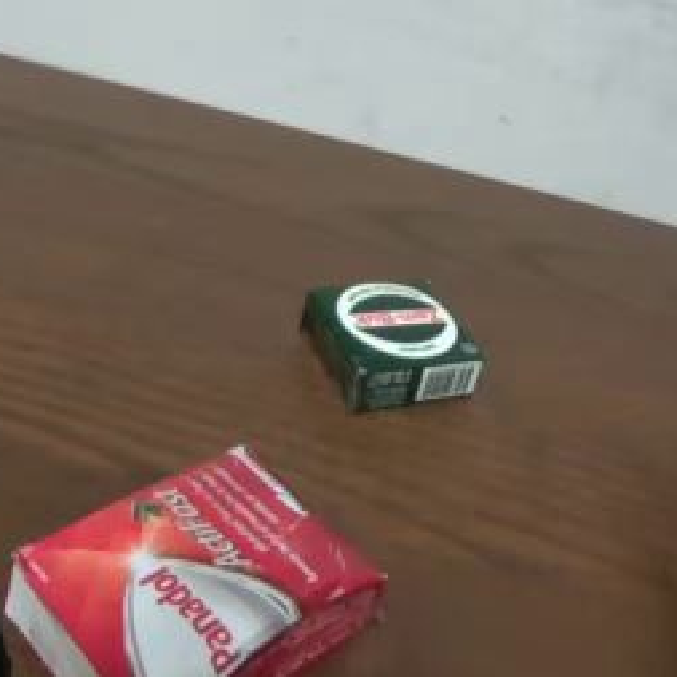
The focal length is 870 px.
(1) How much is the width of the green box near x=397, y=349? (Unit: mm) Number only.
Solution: 69
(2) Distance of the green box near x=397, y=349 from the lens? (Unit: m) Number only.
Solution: 0.375
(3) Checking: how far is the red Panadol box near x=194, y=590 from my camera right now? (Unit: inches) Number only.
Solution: 9.5
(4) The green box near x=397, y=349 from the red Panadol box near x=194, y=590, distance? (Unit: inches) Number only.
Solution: 6.2
